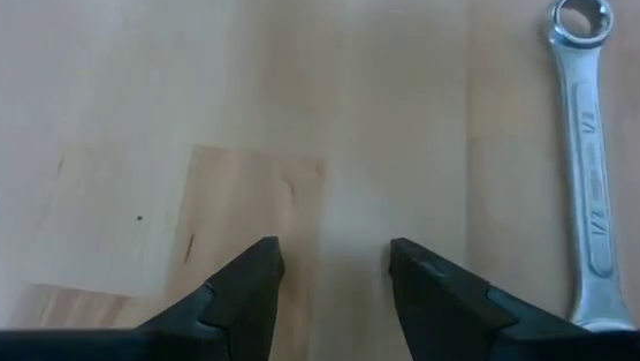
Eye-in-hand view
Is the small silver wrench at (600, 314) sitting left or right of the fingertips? Right
